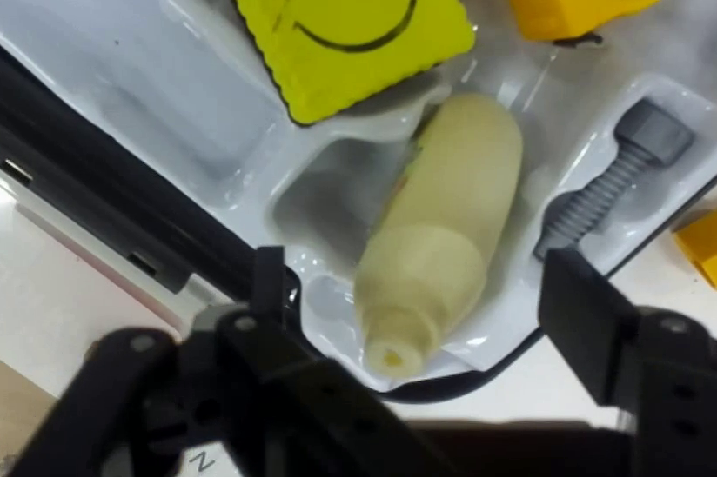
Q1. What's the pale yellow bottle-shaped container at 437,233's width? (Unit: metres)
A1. About 0.029 metres.

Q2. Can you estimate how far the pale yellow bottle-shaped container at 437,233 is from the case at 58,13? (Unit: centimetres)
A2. About 12.0 centimetres.

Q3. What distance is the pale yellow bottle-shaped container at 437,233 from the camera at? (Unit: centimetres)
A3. About 15.7 centimetres.

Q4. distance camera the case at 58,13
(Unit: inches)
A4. About 7.1 inches.

